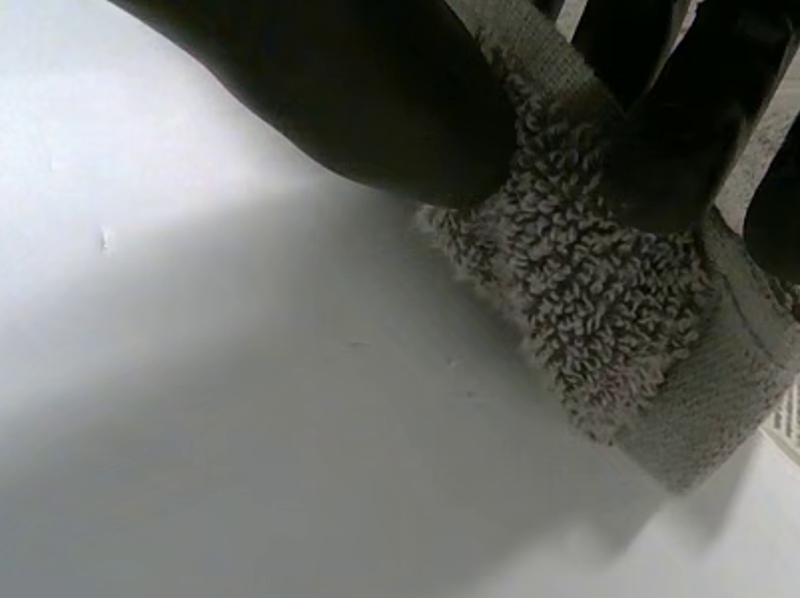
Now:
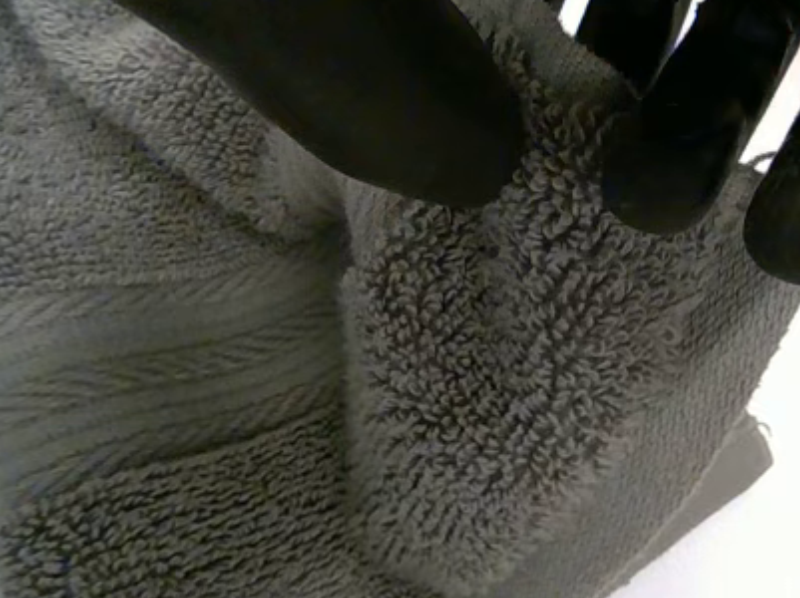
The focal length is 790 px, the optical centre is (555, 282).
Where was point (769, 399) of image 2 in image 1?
out of view
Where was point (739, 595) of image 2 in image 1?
out of view
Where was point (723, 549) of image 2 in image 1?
out of view
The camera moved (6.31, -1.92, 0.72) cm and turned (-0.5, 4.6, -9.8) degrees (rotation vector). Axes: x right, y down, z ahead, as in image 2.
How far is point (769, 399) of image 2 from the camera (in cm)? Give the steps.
Same point in image 1: out of view, so can't triangulate
Depth by eye ≈ 30.1 cm
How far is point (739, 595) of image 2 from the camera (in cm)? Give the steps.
Same point in image 1: out of view, so can't triangulate
Depth by eye ≈ 24.9 cm
